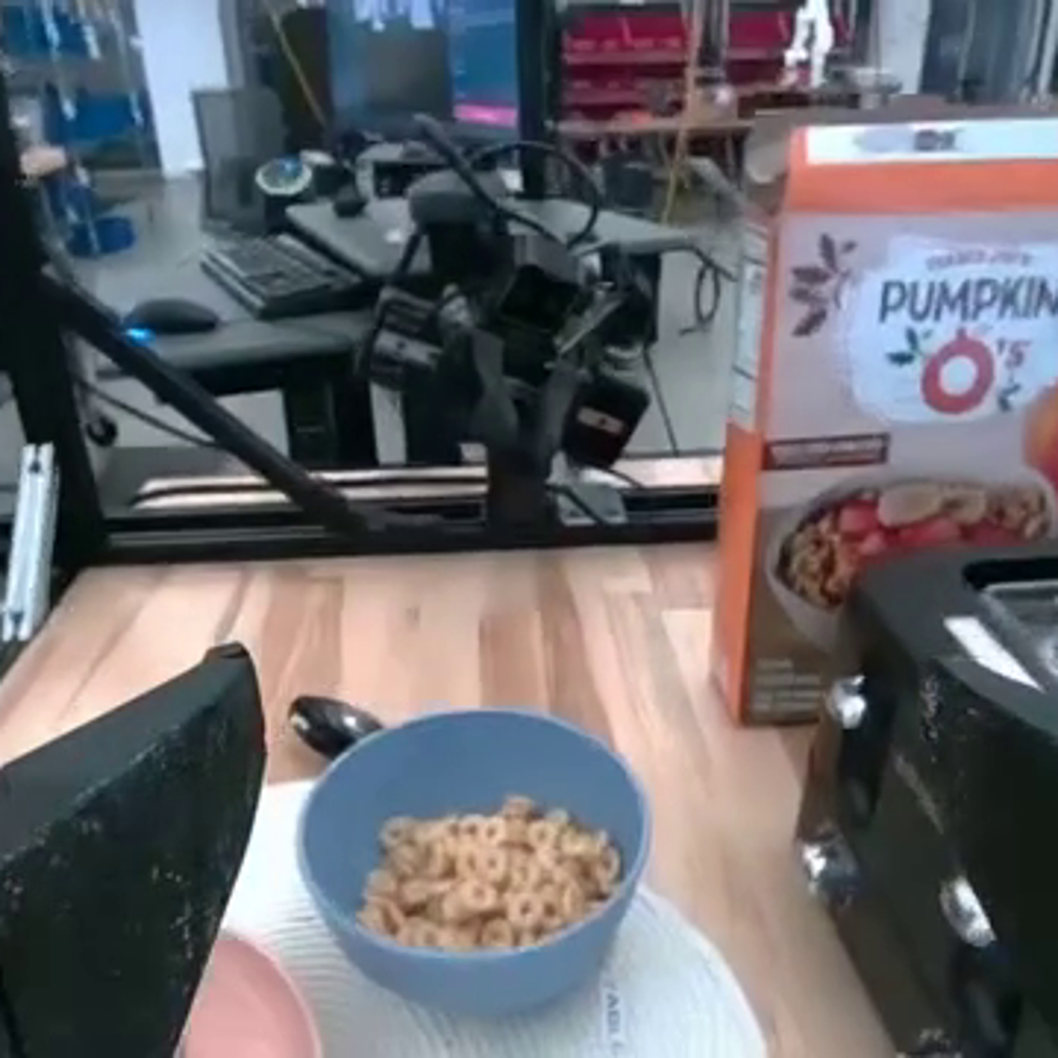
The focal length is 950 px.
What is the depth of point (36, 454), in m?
0.727
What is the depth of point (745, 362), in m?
0.507
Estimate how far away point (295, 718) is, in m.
0.558
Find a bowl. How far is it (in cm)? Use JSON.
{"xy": [442, 765], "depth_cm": 46.5}
